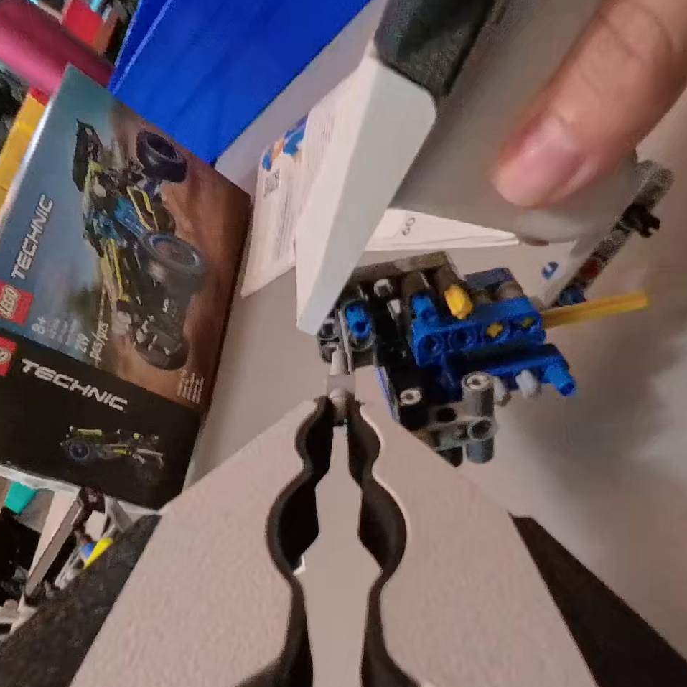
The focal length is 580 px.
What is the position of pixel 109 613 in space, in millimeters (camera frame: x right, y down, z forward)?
(-32, 37, 72)

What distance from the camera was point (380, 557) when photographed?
0.330 ft

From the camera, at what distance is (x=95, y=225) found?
37.5 centimetres

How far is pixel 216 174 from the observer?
0.462 m

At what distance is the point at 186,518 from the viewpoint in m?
0.091

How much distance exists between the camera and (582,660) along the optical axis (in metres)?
0.066

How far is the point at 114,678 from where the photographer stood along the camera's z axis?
62mm

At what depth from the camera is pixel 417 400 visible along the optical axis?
0.142 m

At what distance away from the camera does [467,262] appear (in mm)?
256

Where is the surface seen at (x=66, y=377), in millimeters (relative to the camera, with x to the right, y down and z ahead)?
(-157, 23, 326)

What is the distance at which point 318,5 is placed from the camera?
478 millimetres
